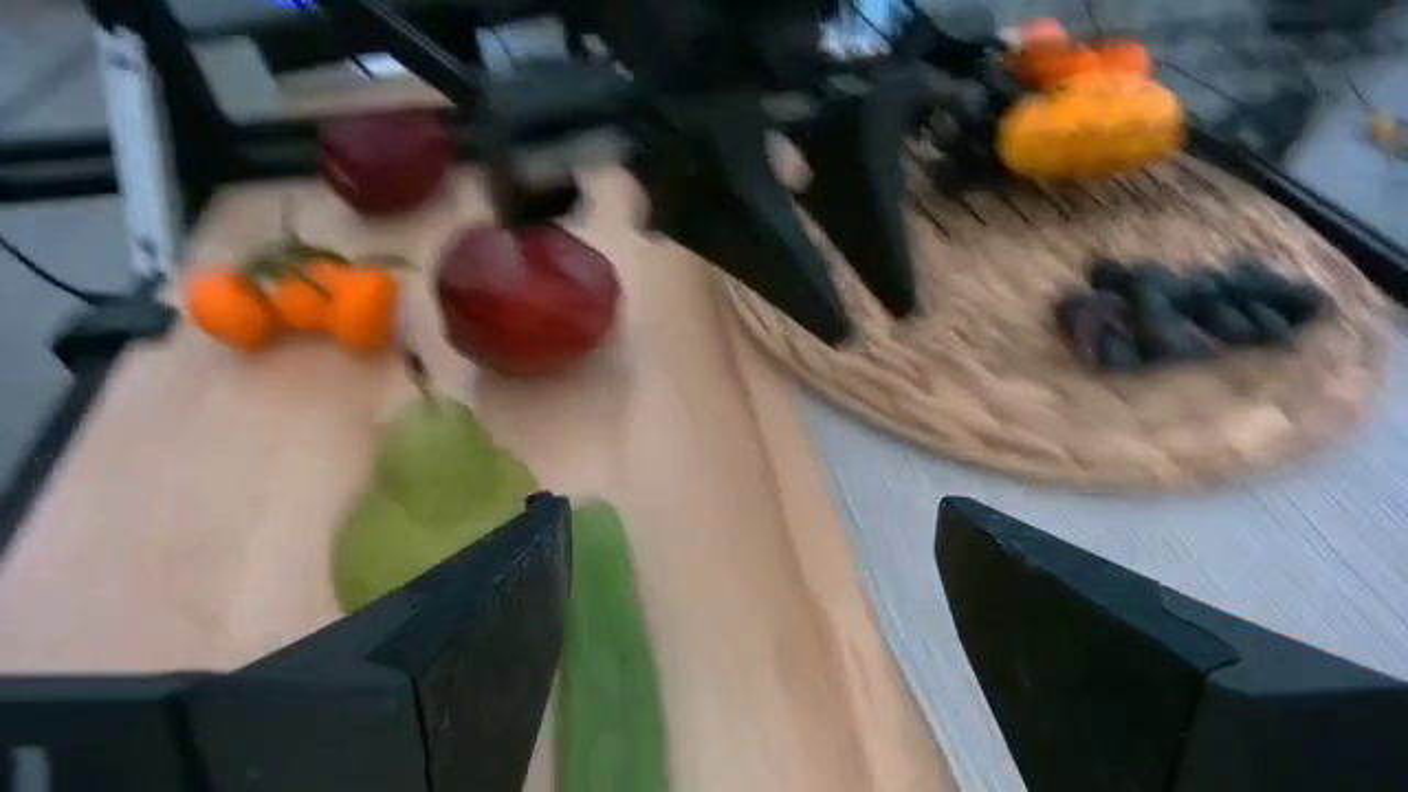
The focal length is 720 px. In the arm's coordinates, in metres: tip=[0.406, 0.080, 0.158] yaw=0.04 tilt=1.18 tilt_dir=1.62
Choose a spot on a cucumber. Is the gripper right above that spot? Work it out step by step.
Cucumber: at (612, 760)
Going straight down, the gripper lands: below the image
Error right in the image ≈ -0.040 m
Error up in the image ≈ 0.018 m
Image right, in the arm's axes = (cos(yaw), sin(yaw)) = (cos(0.04), sin(0.04)) = (0.999, 0.040)
Image up, in the arm's axes = (-sin(yaw), cos(yaw)) = (-0.040, 0.999)
Move = error right × image right + error up × image up = -0.040 × (0.999, 0.040) + 0.018 × (-0.040, 0.999) = (-0.041, 0.016) m
New position = tip + move = (0.406, 0.080) + (-0.041, 0.016) = (0.365, 0.096) m
Distance to move = √((-0.041)² + 0.016²) = 0.044 m
Lined up (within 0.02 m)? 0.044 ≥ 0.02, so no
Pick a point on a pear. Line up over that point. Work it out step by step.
Pear: at (447, 491)
Going straight down, the gripper lands: below the image
Error right in the image ≈ -0.094 m
Error up in the image ≈ 0.082 m
Image right, in the arm's axes = (cos(yaw), sin(yaw)) = (cos(0.04), sin(0.04)) = (0.999, 0.040)
Image up, in the arm's axes = (-sin(yaw), cos(yaw)) = (-0.040, 0.999)
Move = error right × image right + error up × image up = -0.094 × (0.999, 0.040) + 0.082 × (-0.040, 0.999) = (-0.097, 0.078) m
New position = tip + move = (0.406, 0.080) + (-0.097, 0.078) = (0.309, 0.158) m
Distance to move = √((-0.097)² + 0.078²) = 0.124 m
Lined up already (within 0.02 m)? 0.124 ≥ 0.02, so no
